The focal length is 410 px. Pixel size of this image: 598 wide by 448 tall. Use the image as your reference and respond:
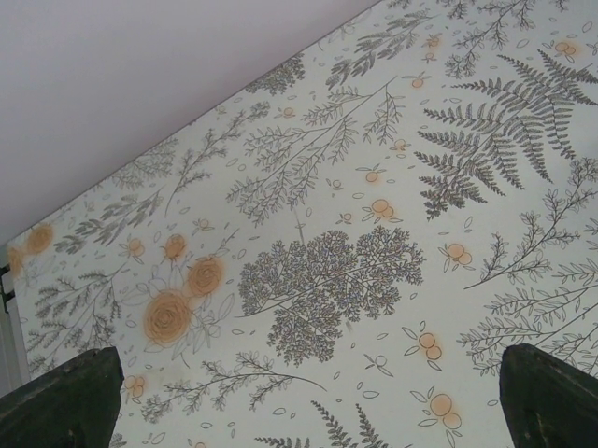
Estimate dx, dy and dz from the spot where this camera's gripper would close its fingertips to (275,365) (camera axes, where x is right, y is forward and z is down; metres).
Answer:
(-0.018, 0.174, 0.060)

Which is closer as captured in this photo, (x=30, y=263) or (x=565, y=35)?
(x=565, y=35)

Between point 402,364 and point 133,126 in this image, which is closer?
point 402,364

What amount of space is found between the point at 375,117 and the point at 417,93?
0.122 feet

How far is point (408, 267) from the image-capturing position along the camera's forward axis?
26.9cm

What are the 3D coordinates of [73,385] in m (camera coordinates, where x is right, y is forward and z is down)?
(-0.044, 0.078, 0.031)

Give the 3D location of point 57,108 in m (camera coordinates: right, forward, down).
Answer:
(-0.189, 0.314, -0.090)

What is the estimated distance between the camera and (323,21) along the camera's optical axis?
1.179 ft

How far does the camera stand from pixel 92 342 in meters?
0.31

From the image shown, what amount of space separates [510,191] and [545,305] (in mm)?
76

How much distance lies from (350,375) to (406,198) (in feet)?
0.41

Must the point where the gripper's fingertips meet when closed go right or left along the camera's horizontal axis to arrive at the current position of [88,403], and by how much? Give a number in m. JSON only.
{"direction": "left", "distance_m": 0.046}

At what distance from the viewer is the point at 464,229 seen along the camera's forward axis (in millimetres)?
268

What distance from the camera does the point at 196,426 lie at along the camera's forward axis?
0.27 meters

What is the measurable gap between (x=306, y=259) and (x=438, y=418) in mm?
129

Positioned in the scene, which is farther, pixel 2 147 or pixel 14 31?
pixel 2 147

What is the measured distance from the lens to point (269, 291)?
0.29m

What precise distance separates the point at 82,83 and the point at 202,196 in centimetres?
12.4

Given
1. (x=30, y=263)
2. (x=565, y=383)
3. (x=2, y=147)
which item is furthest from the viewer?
(x=30, y=263)

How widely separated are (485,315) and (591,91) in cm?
17.6

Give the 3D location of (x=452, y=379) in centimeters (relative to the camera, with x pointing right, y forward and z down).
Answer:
(9.1, 23.9, 9.2)

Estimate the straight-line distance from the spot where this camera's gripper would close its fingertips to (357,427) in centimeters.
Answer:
17.6

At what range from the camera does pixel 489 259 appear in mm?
257

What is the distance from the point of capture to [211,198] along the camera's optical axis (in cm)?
33.1

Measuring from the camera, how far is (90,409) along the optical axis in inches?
3.28

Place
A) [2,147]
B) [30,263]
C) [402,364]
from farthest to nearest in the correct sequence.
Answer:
[30,263] > [2,147] > [402,364]

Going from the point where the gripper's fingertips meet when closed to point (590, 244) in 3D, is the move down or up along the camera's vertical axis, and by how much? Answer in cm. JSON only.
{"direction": "up", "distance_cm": 2.2}
